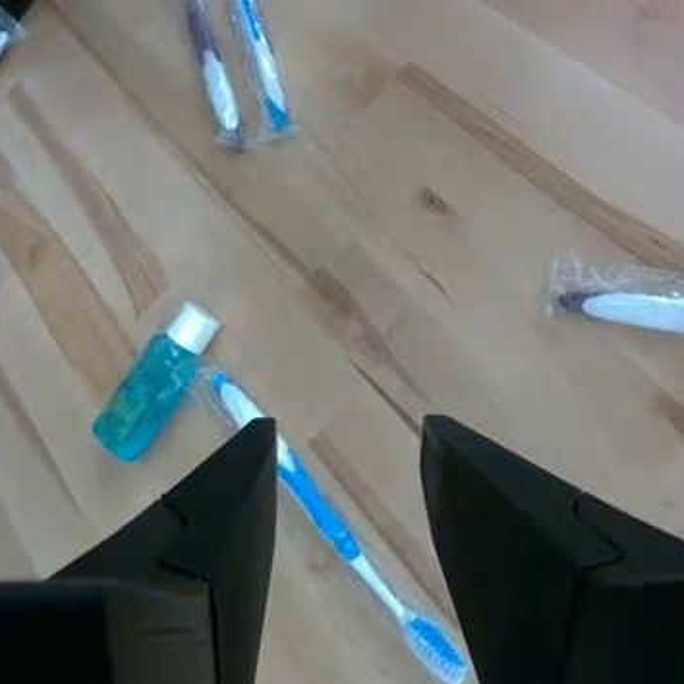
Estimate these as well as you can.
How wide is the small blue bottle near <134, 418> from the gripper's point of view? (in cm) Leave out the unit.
3.1

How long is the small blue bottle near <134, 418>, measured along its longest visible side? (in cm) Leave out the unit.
9.1

